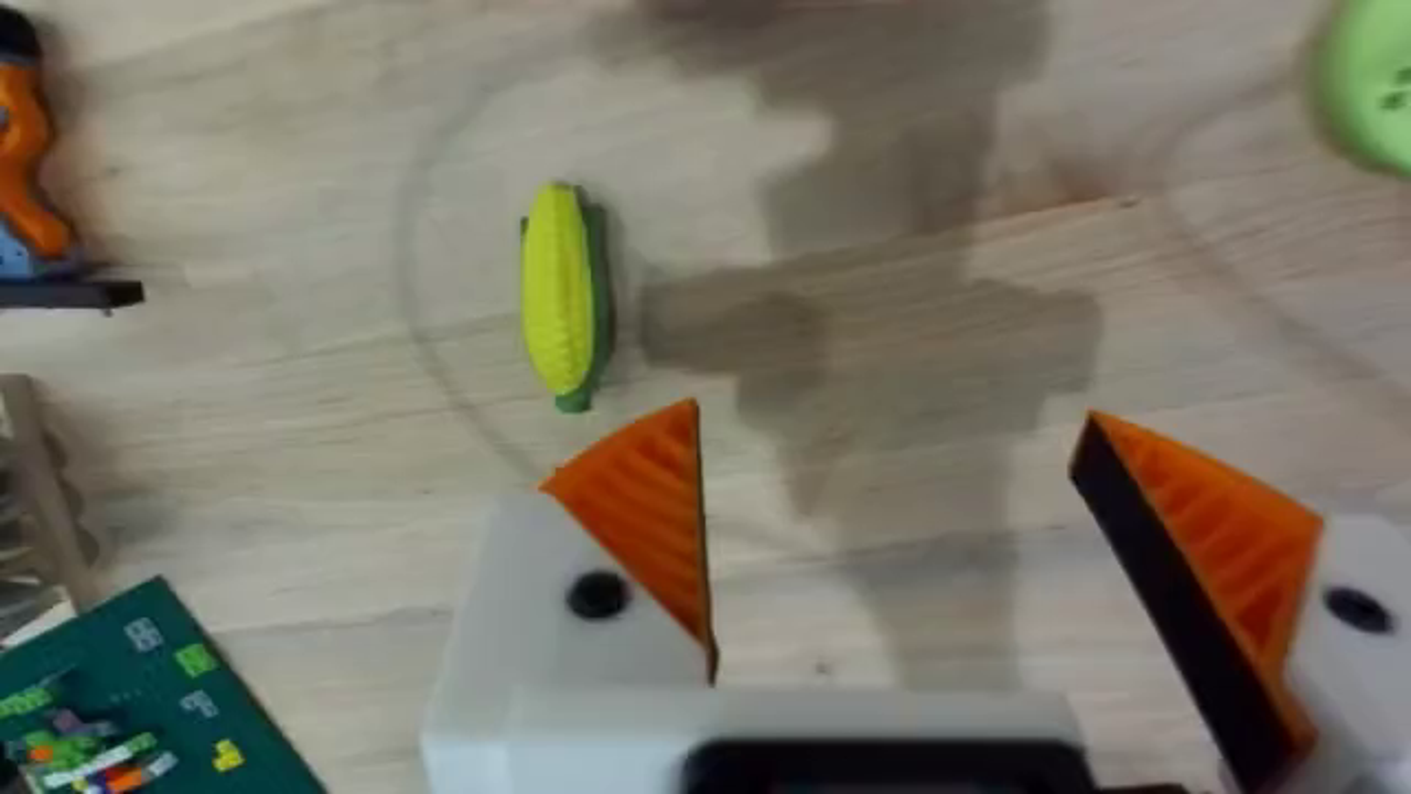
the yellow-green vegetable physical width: 0.04 m.
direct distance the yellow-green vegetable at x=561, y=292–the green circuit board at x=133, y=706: 0.35 m.
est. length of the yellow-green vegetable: 0.09 m.
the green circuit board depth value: 0.44 m.
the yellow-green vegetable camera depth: 0.32 m.
